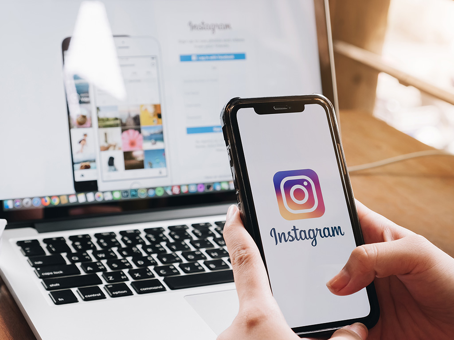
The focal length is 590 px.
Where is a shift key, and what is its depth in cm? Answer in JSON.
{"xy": [71, 282], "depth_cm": 41.6}
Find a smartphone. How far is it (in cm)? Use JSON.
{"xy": [299, 206], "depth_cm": 39.4}
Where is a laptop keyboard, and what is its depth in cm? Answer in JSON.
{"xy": [129, 262], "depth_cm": 44.5}
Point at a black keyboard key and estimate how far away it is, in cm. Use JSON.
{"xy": [199, 279], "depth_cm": 43.3}
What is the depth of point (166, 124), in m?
0.54
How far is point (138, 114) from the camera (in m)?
0.53
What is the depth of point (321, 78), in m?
0.58
